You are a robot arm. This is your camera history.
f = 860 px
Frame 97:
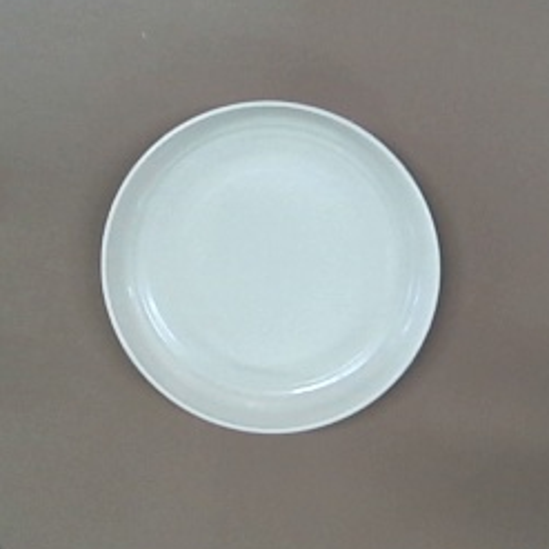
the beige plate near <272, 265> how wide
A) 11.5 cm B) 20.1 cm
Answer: B
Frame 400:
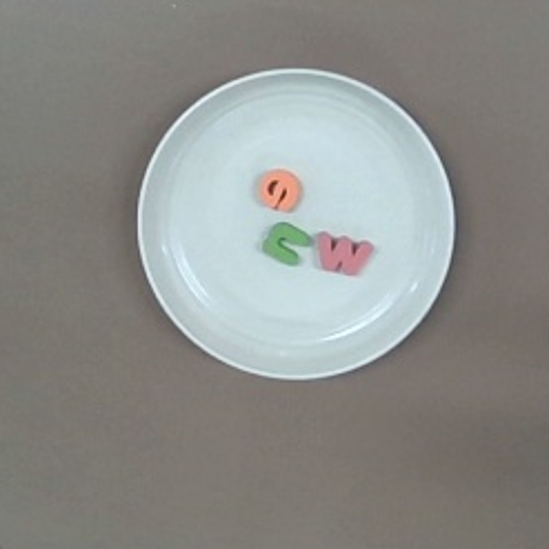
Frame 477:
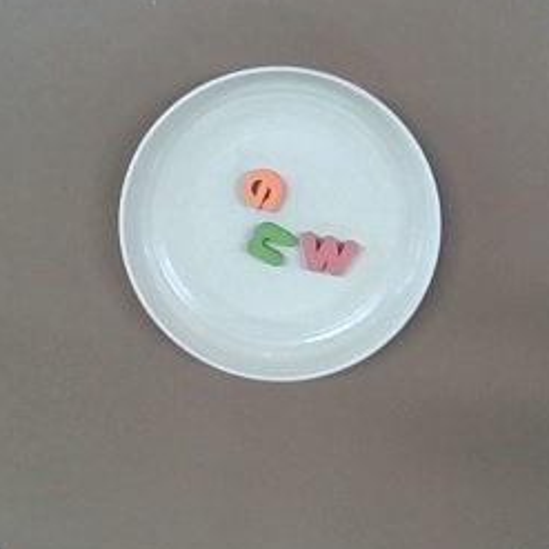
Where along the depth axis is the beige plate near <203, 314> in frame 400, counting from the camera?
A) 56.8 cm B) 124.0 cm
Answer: A
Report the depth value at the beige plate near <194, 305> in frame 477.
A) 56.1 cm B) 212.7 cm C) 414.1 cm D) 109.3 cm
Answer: A
